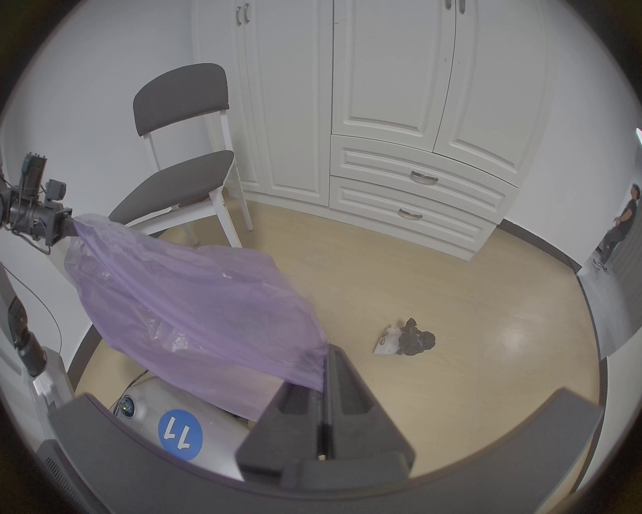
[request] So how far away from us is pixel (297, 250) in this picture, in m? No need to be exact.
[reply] Its depth is about 0.80 meters.
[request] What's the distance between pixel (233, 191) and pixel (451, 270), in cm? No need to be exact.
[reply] It comes to 142 centimeters.
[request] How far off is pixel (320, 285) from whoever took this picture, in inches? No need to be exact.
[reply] Roughly 27 inches.
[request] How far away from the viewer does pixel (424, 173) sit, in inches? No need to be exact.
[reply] Depth: 22 inches.
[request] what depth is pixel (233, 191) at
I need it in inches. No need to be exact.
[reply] Approximately 44 inches.
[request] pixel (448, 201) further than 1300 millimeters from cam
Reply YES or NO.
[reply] NO
